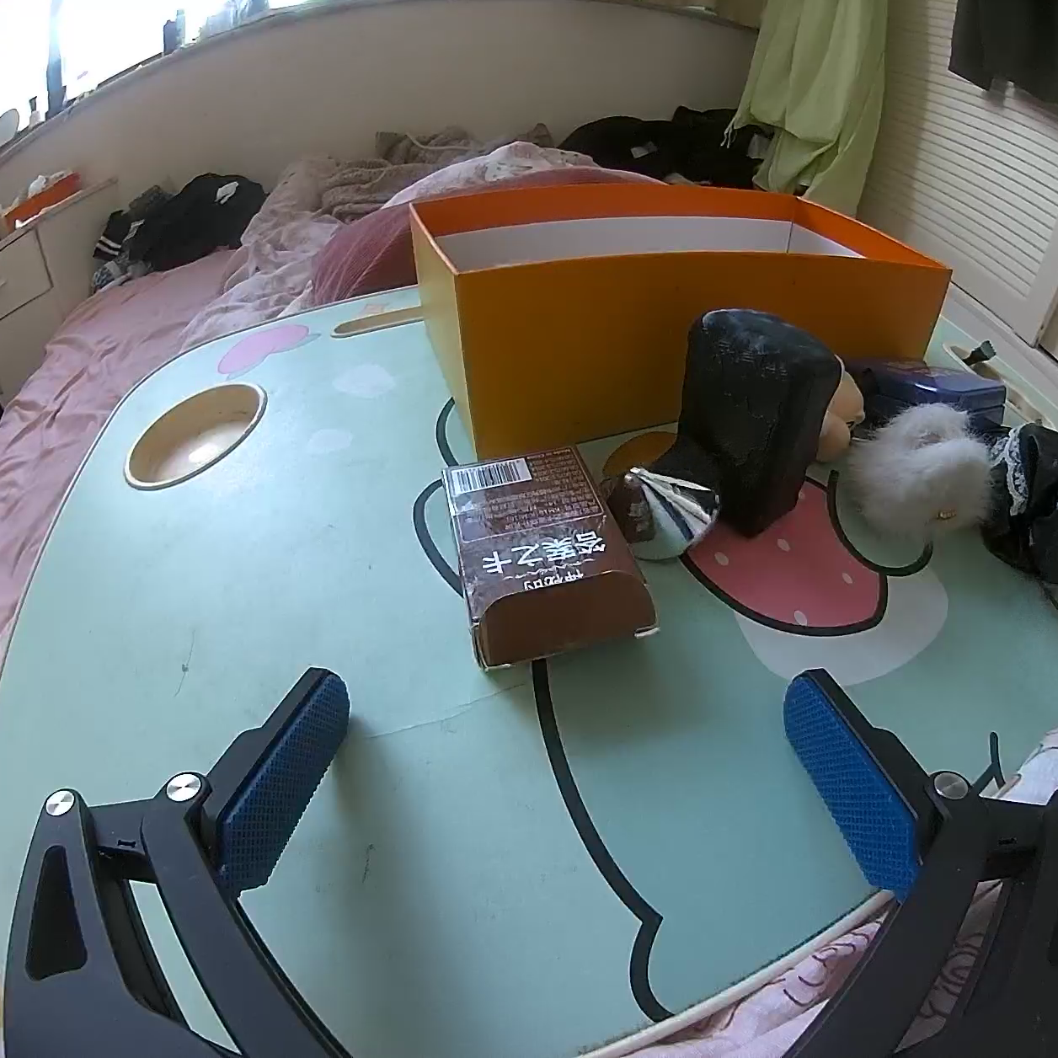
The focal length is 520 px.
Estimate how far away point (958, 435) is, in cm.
12.9
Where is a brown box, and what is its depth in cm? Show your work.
Location: (542, 553)
Opposite edges: (459, 571), (624, 540)
Apparent size = √((624 - 459)² + (571 - 540)²) = 168 px
Physical size ≈ 3.9 cm
Distance from the camera = focal length × physical size / apparent size = 520 × 3.9 / 168 = 12.1 cm
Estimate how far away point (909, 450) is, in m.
0.134
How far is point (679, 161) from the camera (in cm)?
107.1
